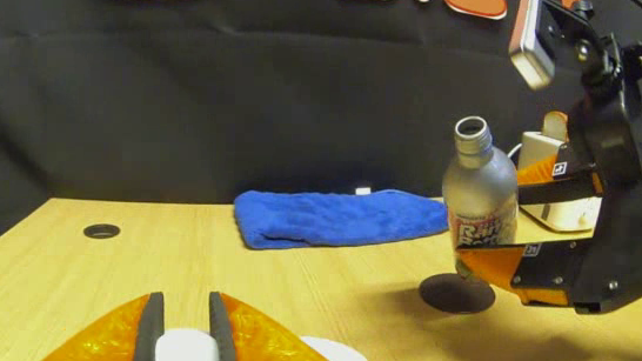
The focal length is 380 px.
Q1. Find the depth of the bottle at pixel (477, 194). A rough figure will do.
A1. approx. 28 centimeters

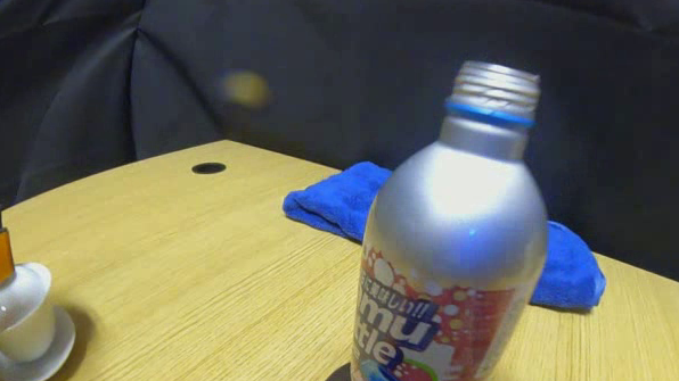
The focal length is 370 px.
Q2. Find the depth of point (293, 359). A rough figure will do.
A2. approx. 19 centimeters

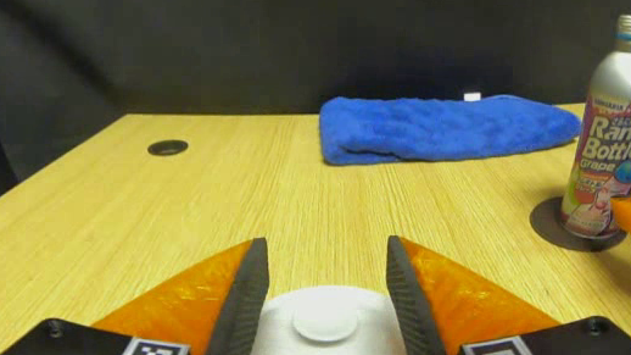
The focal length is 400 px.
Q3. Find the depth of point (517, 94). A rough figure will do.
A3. approx. 57 centimeters

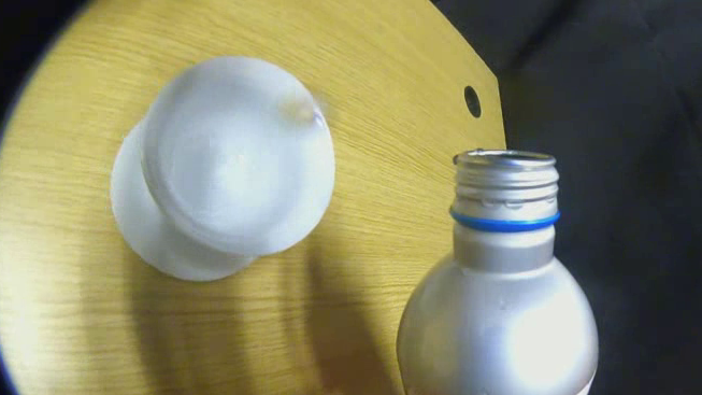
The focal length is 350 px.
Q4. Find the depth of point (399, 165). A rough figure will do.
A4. approx. 30 centimeters

